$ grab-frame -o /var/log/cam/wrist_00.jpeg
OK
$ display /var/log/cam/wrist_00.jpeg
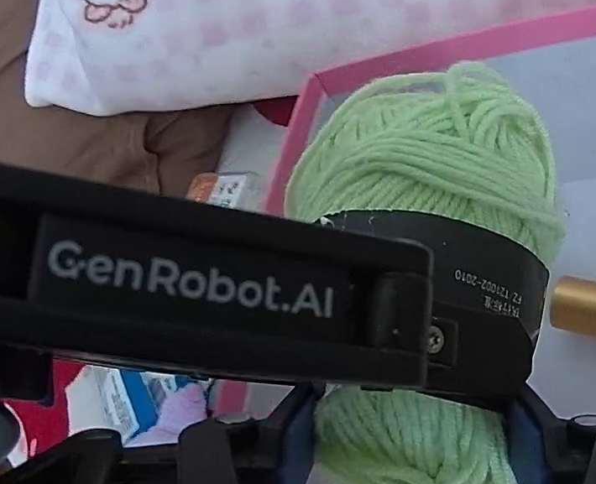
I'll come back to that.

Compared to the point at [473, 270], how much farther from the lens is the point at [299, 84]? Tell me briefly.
Depth difference is 25.9 cm.
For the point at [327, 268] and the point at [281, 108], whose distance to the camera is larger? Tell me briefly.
Probably the point at [281, 108].
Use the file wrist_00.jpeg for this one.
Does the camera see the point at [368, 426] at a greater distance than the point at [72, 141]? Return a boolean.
False
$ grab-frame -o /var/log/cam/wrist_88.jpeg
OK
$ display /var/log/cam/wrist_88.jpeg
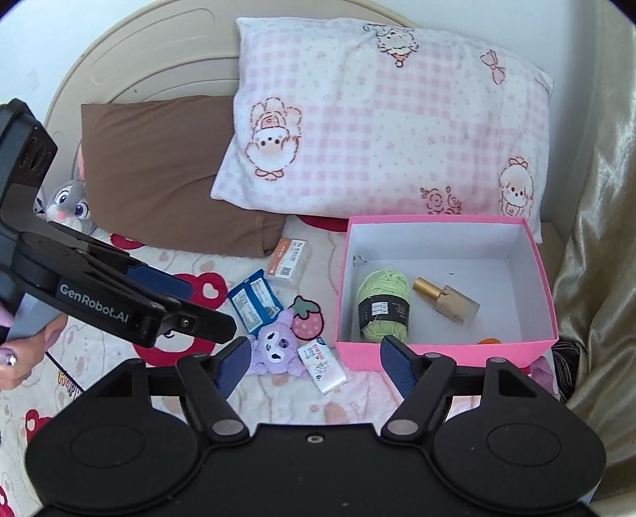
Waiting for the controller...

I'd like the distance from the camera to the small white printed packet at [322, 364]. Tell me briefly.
I'd say 41.0 cm.
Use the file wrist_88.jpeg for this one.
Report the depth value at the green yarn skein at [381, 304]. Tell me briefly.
The camera is 38.2 cm from the green yarn skein at [381, 304].
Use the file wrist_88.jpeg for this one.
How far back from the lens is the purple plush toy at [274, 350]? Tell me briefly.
About 42.3 cm from the camera.
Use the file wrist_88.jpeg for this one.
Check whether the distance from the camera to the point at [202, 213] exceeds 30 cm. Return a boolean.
True
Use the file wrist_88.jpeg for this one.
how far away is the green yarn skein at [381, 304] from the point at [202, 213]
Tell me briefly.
~39.7 cm
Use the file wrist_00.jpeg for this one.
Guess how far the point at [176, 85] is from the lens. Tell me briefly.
Roughly 38.4 cm.
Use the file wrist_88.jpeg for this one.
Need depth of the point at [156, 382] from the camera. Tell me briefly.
It's roughly 8.1 cm from the lens.
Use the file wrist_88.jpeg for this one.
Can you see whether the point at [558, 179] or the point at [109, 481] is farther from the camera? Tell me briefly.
The point at [558, 179], it's more distant.
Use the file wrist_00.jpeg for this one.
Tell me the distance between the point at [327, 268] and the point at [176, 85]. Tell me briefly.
Around 33.4 cm, point to point.
